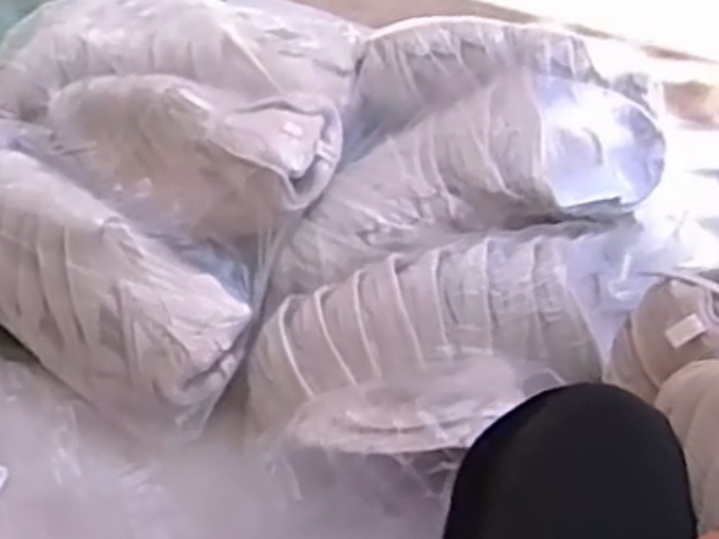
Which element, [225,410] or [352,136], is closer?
[225,410]

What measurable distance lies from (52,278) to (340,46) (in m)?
0.414

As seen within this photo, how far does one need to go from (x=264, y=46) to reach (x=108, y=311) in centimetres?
34.1

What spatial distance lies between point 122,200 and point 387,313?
0.285 metres

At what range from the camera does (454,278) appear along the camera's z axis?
38.02 inches

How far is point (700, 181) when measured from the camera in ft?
4.067

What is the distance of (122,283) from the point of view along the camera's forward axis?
0.962m

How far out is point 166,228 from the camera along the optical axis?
1017 mm

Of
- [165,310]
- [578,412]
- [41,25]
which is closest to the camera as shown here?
[578,412]

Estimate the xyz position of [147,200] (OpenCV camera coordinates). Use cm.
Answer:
(-20.7, -6.8, 101.1)

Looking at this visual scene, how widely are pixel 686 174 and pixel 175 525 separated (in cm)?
75.0

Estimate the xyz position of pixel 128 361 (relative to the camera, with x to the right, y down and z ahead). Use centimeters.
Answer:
(-21.4, 8.5, 96.6)

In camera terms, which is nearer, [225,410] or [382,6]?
[225,410]

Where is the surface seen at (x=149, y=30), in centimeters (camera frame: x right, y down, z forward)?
(-22.7, -25.7, 110.5)

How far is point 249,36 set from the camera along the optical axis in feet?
3.667

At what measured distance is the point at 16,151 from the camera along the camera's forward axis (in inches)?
40.52

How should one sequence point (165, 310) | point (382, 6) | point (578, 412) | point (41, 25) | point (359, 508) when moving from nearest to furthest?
point (578, 412) < point (359, 508) < point (165, 310) < point (41, 25) < point (382, 6)

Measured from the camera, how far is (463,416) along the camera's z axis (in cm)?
86.3

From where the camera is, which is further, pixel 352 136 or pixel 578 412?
pixel 352 136

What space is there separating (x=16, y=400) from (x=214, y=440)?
0.649 feet

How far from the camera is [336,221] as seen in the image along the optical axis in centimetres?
102.1

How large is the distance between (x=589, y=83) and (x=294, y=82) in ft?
1.057

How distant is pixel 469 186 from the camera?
102.6 centimetres
